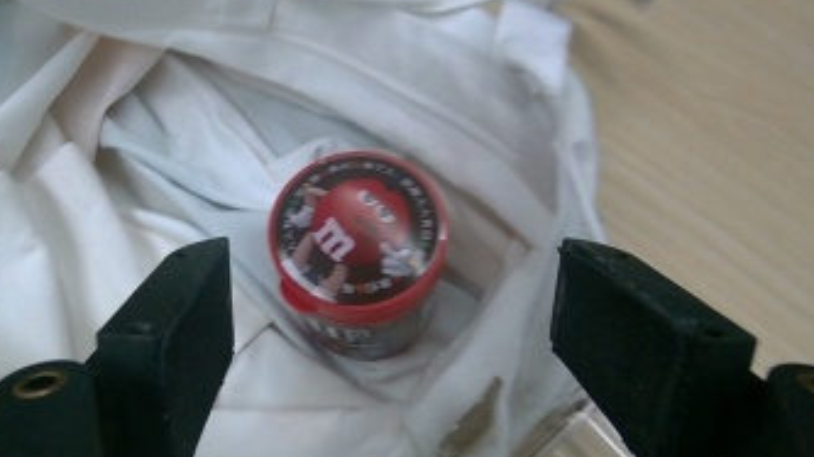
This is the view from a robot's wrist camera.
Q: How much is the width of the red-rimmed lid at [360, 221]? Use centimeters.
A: about 6.2 centimeters
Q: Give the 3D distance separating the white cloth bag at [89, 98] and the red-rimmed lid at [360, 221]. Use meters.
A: about 0.182 meters
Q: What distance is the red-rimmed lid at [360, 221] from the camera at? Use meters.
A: about 0.186 meters
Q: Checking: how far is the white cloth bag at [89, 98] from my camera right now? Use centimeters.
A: about 27.9 centimeters
